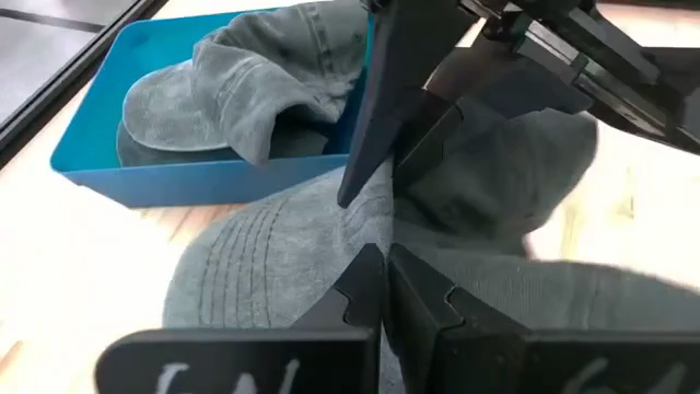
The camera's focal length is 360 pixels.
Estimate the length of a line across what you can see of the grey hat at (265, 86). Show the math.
Physical span ≈ 20.0 cm
Edge pixels: (124, 110), (360, 71)
Span in pixels = sqrt((360 - 124)^2 + (110 - 71)^2) = 239 px
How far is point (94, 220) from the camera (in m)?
0.33
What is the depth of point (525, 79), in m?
0.12
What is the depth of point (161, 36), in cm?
35.9
